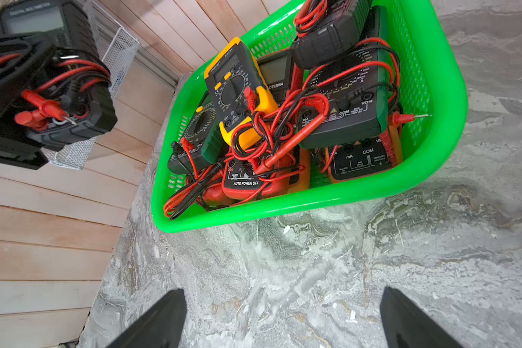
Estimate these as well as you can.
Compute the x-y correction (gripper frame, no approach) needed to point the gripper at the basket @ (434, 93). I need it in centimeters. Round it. In gripper coordinates, pointing the fingers straight at the basket @ (434, 93) calls for a shift of 11 centimeters right and 7 centimeters up.
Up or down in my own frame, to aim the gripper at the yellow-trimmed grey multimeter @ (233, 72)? For pointing at the yellow-trimmed grey multimeter @ (233, 72), the required vertical shift in the end effector's frame is up.
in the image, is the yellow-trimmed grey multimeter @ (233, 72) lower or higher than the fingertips The yellow-trimmed grey multimeter @ (233, 72) is higher in the image.
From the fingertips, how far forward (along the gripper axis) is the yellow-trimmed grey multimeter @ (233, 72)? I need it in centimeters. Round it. For the fingertips to be even with the yellow-trimmed grey multimeter, the arm must advance 22 centimeters.
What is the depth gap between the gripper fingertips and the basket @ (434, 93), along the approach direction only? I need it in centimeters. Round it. The axial distance from the jaws to the basket @ (434, 93) is 11 centimeters.
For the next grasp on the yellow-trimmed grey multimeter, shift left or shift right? Measured against the claw, the yellow-trimmed grey multimeter lies left.
